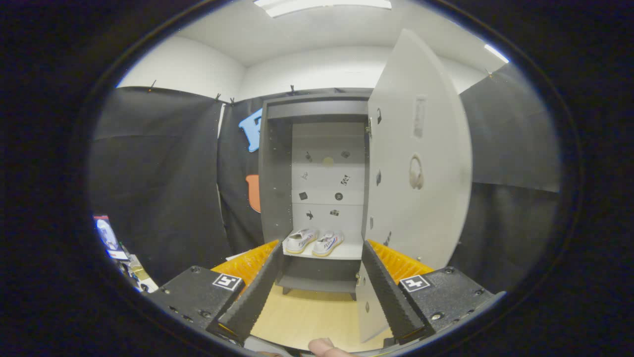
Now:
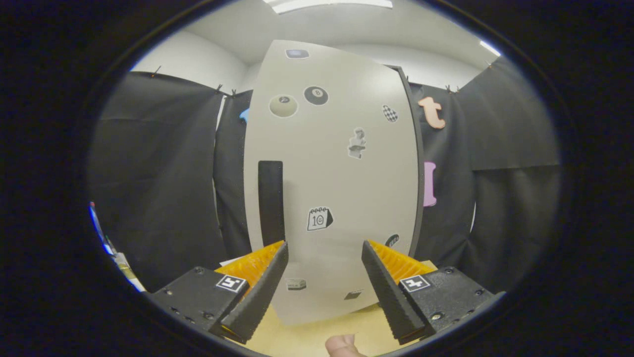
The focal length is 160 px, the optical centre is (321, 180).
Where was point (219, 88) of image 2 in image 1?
[217, 97]
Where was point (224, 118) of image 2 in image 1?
[224, 127]
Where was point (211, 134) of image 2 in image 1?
[213, 142]
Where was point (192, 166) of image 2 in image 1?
[198, 173]
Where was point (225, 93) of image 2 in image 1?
[224, 101]
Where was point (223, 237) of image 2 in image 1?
[228, 236]
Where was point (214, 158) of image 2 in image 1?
[217, 165]
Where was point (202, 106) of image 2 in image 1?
[203, 116]
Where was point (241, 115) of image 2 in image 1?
[240, 124]
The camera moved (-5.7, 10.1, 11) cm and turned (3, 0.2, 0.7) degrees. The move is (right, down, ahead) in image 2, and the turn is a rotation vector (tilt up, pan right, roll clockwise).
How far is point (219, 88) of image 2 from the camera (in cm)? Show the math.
Match in image 1: (217, 97)
Lens distortion: too large to triangulate
Depth ≈ 78.7 cm
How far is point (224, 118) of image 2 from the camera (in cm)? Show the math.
Match in image 1: (224, 127)
Lens distortion: too large to triangulate
Depth ≈ 85.7 cm
